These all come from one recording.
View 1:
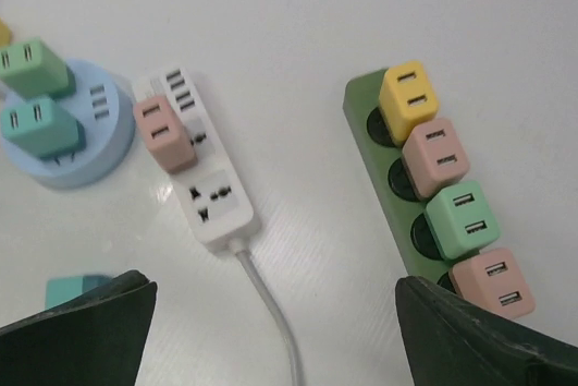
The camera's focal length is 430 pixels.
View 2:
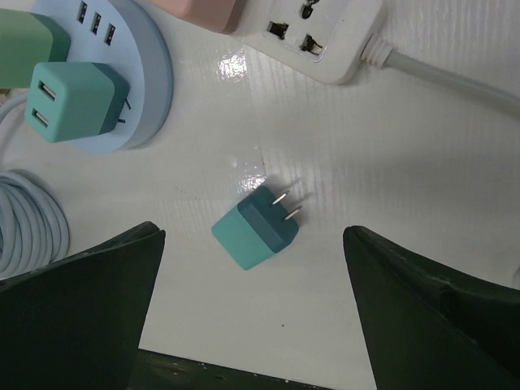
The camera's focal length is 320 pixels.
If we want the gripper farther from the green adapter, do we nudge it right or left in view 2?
Right
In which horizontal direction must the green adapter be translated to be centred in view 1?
Left
